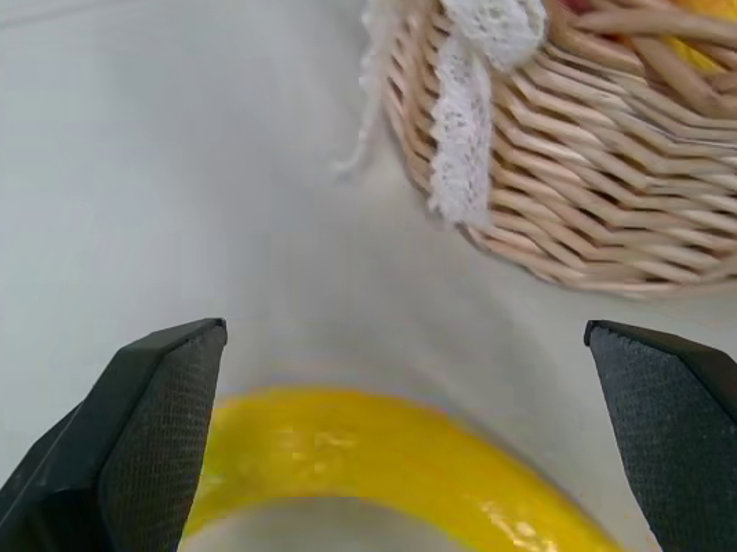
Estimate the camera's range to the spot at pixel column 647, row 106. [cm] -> The spot at pixel column 647, row 106 sits about 13.0 centimeters away.
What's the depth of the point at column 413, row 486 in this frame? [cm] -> Depth: 13.9 centimeters.
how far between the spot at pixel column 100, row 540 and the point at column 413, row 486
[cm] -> Around 9.4 centimeters.
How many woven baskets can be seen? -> There is one woven basket.
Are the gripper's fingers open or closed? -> They are open.
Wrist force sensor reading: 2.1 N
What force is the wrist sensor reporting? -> 2.1 N
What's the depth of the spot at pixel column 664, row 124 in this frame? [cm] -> It's 13.3 centimeters away.
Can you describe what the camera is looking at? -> A shiny, curved yellow object that looks like a banana lies on a pale surface between two dark gripper fingers. Above it, toward the right, is part of a light-brown woven basket trimmed with white lace, with something yellow inside.
